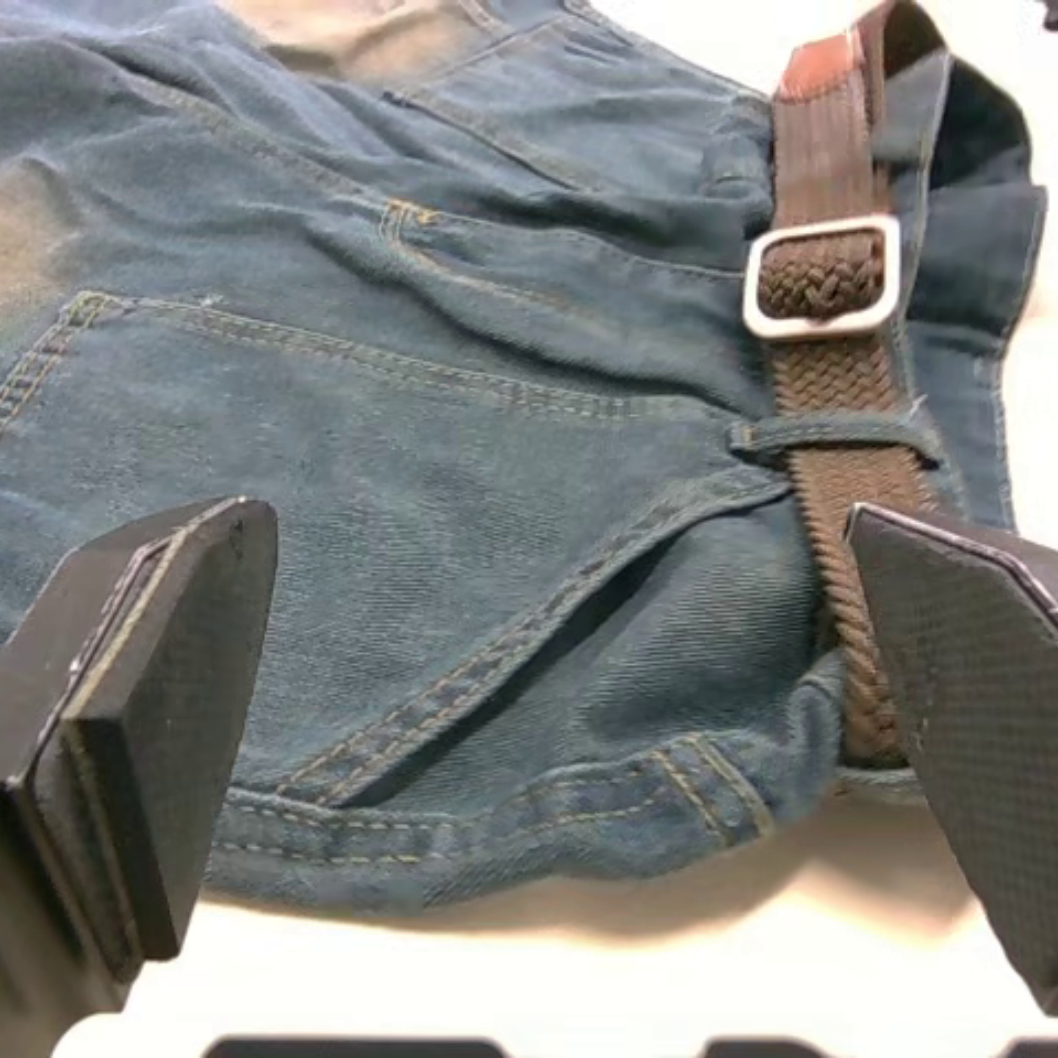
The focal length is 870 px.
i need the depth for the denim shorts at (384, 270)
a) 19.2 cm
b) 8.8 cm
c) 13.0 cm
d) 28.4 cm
d
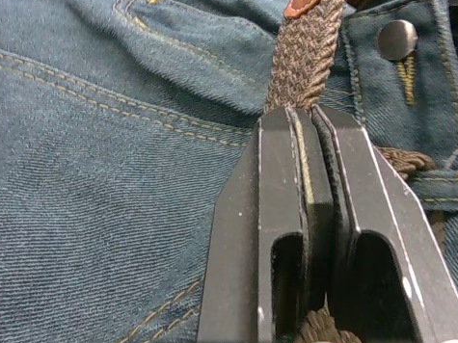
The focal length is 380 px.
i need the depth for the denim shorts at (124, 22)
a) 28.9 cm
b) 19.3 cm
b
